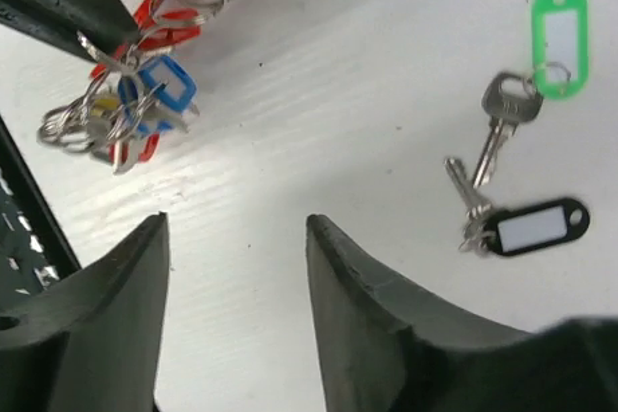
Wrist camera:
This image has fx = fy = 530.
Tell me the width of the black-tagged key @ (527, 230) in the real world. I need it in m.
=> 0.020 metres
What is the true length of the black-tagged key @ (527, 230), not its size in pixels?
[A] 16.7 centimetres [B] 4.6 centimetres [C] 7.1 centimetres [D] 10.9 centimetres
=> B
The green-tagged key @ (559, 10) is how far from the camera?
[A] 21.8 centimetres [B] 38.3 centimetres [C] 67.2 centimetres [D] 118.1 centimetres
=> A
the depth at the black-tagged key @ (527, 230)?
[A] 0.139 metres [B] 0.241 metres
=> B
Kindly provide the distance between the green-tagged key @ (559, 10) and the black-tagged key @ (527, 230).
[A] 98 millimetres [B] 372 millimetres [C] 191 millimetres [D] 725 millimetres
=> A
